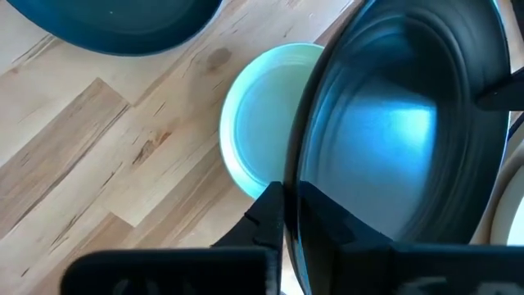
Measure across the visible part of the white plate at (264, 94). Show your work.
Real size ≈ 16.5 cm
Opposite edges: (239, 186), (282, 46)
Size in the image = √((282 − 239)² + (186 − 46)²) = 146 px
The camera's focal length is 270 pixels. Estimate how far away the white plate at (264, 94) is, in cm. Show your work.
Depth = focal length × real size ÷ size in the image = 270 × 16.5 ÷ 146 = 30.5 cm
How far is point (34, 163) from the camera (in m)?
0.26
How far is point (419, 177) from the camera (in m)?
0.18
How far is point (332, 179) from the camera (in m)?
0.15
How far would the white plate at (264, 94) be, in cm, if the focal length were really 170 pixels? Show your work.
Depth = focal length × real size ÷ size in the image = 170 × 16.5 ÷ 146 = 19.2 cm
